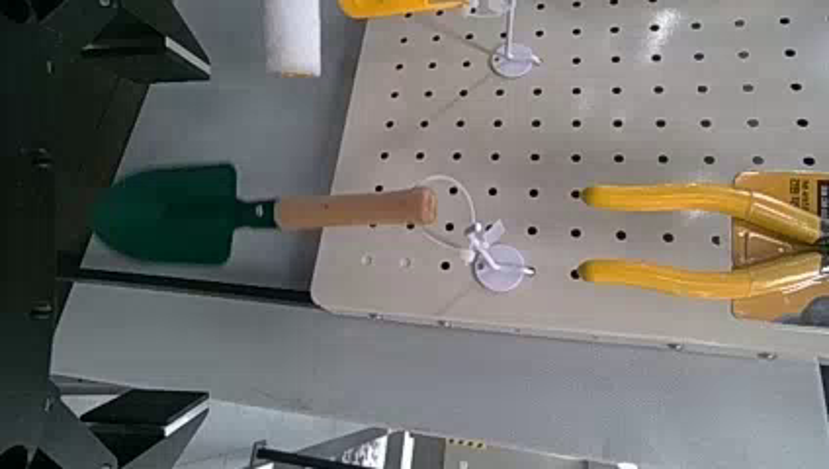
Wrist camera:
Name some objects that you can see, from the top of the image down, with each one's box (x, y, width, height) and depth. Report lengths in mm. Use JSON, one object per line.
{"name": "white paint roller", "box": [262, 0, 59, 76], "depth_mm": 303}
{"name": "beige pegboard", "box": [313, 0, 516, 358], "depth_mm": 315}
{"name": "white suction cup hook", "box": [491, 0, 51, 78], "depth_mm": 339}
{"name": "white suction cup hook", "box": [418, 174, 118, 119], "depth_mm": 285}
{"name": "yellow handled pliers", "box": [579, 184, 250, 115], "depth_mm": 180}

